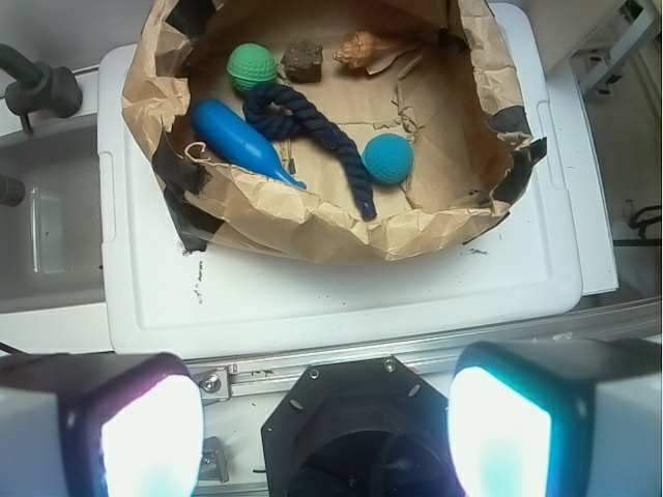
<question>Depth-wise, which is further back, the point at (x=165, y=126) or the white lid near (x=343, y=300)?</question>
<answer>The white lid near (x=343, y=300) is further.</answer>
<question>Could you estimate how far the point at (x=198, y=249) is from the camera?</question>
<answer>Its depth is about 306 mm.</answer>
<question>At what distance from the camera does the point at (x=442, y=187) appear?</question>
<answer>Roughly 290 mm.</answer>
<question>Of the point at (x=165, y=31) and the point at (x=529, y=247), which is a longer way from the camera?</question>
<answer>The point at (x=529, y=247) is deeper.</answer>
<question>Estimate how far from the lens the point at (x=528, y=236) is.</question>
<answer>The point at (x=528, y=236) sits about 304 mm away.</answer>
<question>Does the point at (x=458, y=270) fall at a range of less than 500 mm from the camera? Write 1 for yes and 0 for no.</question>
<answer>1</answer>
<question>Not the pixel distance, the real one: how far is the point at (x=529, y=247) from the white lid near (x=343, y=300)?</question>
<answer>The distance is about 177 mm.</answer>
